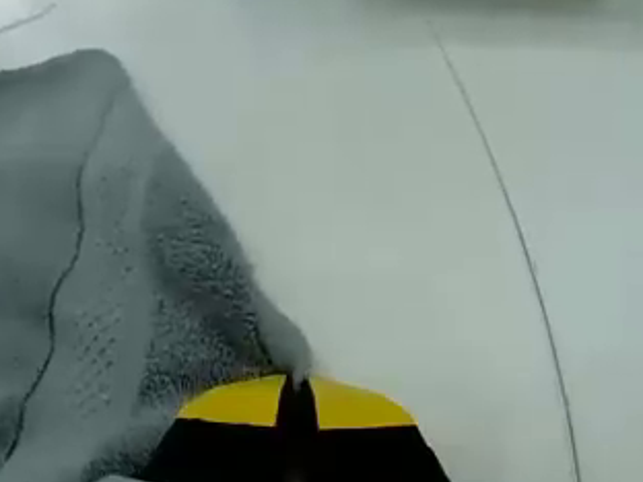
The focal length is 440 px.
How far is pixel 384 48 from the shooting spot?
25.1 centimetres

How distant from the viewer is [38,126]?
213mm

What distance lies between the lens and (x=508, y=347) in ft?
0.423

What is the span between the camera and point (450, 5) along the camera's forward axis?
0.285 meters

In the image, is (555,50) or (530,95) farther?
(555,50)

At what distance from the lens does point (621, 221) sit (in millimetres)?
150

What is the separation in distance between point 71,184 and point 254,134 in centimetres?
9.4

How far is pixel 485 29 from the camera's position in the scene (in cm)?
25.6

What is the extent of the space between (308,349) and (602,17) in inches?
13.15

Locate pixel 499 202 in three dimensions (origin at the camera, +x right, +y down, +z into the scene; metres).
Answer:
(0.072, -0.014, 0.165)

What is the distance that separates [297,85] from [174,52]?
118mm

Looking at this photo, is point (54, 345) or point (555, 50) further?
point (555, 50)

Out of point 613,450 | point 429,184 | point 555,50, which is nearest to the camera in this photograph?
point 613,450

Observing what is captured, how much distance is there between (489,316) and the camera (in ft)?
0.447

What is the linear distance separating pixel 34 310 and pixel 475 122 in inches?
8.38

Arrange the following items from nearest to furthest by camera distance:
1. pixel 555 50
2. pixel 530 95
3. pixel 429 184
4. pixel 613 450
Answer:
pixel 613 450 → pixel 429 184 → pixel 530 95 → pixel 555 50

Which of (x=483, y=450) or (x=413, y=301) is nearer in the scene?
(x=483, y=450)

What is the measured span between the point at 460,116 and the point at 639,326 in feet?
0.426

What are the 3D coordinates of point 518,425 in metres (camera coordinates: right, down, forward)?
(0.058, 0.056, 0.113)

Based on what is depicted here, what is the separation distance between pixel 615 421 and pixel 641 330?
0.116ft

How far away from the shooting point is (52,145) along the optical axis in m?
0.200

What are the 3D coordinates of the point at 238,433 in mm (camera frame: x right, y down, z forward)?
(-17, 41, 84)

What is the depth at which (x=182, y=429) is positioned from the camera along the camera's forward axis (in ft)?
0.272
